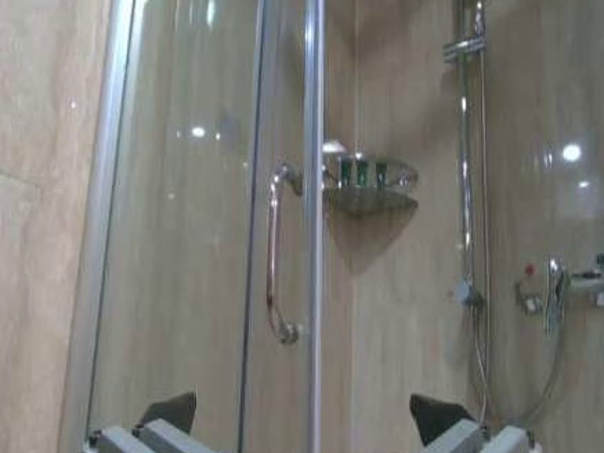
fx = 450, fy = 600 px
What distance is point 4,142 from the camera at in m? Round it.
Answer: approximately 0.65 meters
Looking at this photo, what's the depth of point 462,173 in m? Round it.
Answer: approximately 1.15 meters
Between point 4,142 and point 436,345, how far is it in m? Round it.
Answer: approximately 0.93 meters
